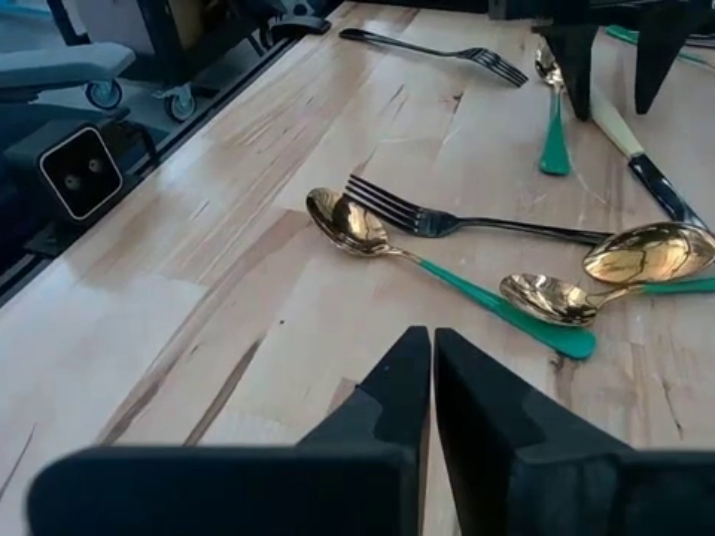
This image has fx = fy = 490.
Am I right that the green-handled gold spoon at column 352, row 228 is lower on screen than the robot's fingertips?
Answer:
no
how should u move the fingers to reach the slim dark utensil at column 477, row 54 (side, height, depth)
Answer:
right 7.0 cm, then up 8.2 cm, then forward 39.1 cm
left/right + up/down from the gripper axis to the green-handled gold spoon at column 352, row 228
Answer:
left 3.1 cm, then down 2.0 cm
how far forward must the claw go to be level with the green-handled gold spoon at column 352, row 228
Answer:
16.7 cm
